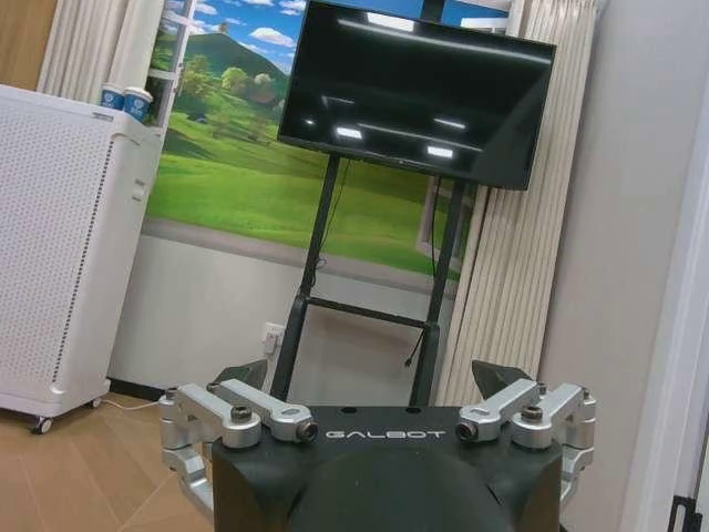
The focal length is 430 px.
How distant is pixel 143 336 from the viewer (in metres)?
1.856

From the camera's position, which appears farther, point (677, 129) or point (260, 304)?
point (260, 304)

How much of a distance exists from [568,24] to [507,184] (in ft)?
2.537

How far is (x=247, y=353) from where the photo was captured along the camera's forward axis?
1847 millimetres

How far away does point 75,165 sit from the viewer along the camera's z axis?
137.4 centimetres

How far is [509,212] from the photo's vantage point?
1722mm

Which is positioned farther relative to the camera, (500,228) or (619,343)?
(500,228)

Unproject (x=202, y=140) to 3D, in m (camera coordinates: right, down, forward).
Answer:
(-0.632, -0.562, 1.872)

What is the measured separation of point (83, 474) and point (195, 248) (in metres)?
0.945

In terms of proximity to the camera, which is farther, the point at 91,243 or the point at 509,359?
the point at 509,359

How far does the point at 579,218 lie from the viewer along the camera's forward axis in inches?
65.78

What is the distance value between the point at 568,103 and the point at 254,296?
151.9 cm

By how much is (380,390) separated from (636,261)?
1060 mm

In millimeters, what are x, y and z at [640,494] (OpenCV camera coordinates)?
(732, 562, 1075)

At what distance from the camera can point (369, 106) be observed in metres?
1.621

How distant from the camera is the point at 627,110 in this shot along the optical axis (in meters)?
1.515

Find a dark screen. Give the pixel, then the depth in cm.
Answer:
(413, 95), 161.9 cm

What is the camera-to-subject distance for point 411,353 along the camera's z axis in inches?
72.43
